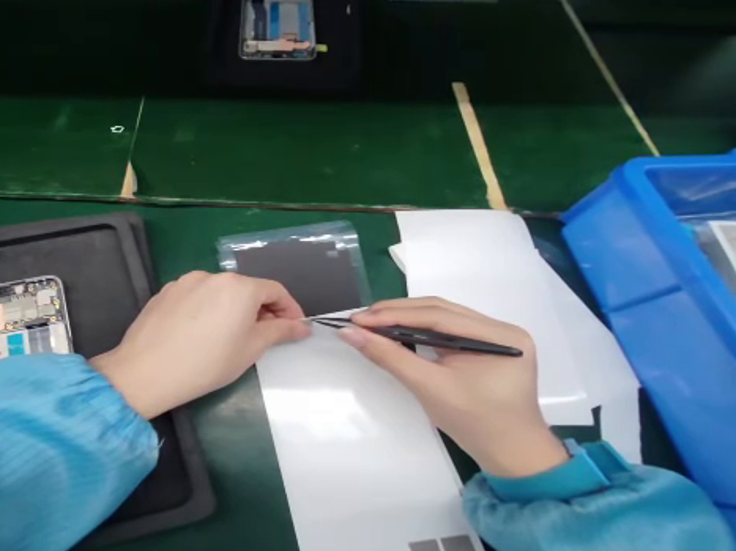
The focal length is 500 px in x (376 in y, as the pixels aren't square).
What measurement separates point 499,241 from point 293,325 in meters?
0.193

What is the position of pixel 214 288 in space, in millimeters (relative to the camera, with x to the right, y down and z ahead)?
(-80, 10, 251)

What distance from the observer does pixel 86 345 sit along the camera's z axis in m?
0.280

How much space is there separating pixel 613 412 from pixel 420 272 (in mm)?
164

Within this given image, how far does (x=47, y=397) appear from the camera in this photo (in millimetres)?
184

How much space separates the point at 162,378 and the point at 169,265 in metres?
0.146

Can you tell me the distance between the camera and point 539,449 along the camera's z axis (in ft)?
0.996

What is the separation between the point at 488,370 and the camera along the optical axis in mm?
288

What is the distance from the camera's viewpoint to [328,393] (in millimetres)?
336

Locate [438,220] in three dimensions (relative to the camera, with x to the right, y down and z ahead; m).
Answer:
(0.051, -0.057, 0.418)

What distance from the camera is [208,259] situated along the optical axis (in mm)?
359

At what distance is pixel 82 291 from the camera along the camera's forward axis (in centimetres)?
29.5

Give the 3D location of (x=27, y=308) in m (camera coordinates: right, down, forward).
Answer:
(-0.213, 0.030, 0.276)

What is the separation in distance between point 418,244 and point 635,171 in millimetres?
142

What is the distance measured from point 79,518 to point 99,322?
0.453 ft

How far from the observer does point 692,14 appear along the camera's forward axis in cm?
85.3

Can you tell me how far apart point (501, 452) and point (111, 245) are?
0.279 metres

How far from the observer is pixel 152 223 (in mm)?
364
